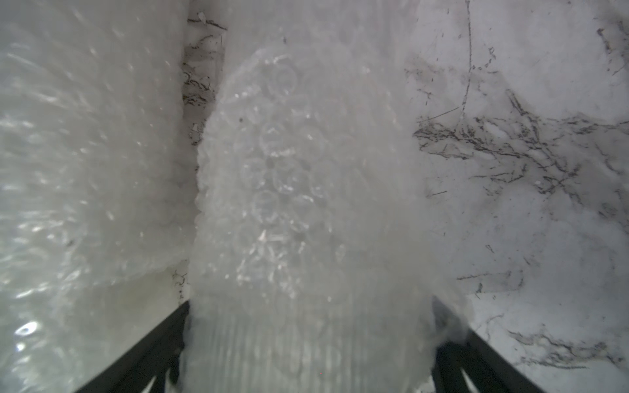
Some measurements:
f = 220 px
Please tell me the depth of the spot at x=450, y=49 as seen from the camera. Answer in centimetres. 15.5
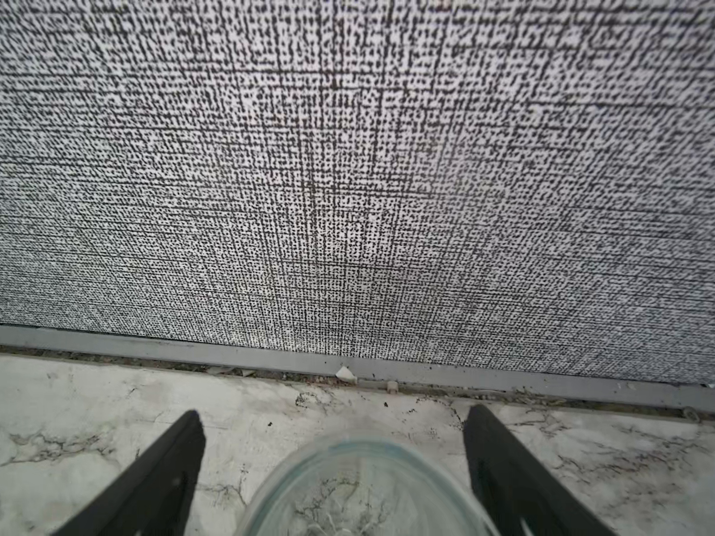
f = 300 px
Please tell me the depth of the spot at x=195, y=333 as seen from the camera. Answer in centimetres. 28.2
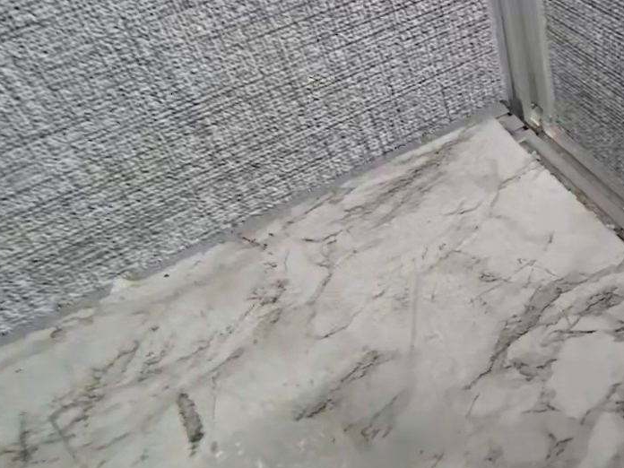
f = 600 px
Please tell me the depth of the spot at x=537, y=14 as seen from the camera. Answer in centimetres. 48.7
